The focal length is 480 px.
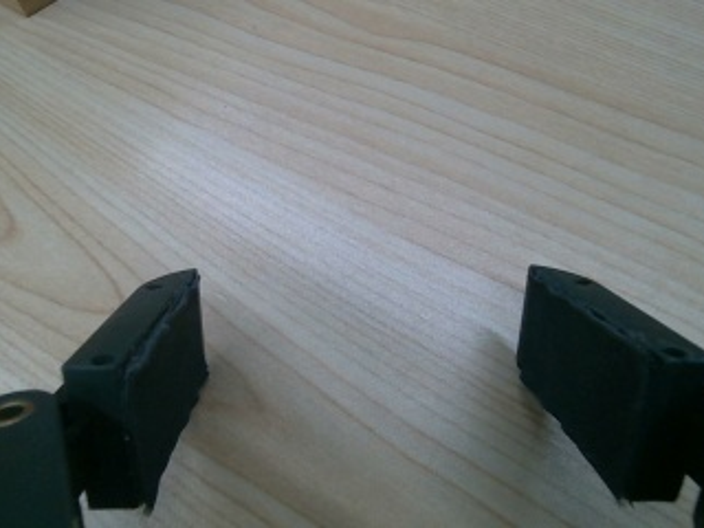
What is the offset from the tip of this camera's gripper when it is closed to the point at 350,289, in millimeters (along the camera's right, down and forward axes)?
(-2, 0, 2)

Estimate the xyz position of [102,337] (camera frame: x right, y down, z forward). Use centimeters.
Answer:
(-3.4, 1.0, 6.4)

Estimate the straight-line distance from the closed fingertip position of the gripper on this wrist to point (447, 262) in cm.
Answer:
2.4

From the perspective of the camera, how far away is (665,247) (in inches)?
4.92

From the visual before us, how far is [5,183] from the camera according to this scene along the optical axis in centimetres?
12.5

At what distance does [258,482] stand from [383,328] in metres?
0.042

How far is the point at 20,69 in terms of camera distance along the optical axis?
148 mm

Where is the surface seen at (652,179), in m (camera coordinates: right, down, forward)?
(0.082, -0.023, 0.136)

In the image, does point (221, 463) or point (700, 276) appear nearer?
point (221, 463)

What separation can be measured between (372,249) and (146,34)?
11.4 centimetres

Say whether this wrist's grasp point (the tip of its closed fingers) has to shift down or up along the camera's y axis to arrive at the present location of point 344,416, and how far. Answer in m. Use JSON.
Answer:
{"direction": "down", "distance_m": 0.025}

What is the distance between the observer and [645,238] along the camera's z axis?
126mm

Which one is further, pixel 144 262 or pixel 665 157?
pixel 665 157

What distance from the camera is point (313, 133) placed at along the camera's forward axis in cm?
14.0

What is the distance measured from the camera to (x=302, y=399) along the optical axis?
0.331ft

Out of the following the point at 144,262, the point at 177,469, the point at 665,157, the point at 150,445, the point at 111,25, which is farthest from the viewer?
the point at 111,25

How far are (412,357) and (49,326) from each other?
0.083 meters

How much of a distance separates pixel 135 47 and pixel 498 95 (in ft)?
0.394

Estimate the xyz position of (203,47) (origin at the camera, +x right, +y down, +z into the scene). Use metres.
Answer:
(-0.050, -0.073, 0.157)

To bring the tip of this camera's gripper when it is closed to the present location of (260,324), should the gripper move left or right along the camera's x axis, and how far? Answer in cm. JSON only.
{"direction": "left", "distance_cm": 2.3}

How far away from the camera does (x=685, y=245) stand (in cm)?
12.6

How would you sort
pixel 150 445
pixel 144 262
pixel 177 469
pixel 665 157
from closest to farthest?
pixel 150 445
pixel 177 469
pixel 144 262
pixel 665 157

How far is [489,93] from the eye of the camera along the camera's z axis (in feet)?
0.496

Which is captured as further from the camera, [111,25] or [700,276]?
[111,25]

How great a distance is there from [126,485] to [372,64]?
0.139 metres

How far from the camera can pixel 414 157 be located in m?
0.136
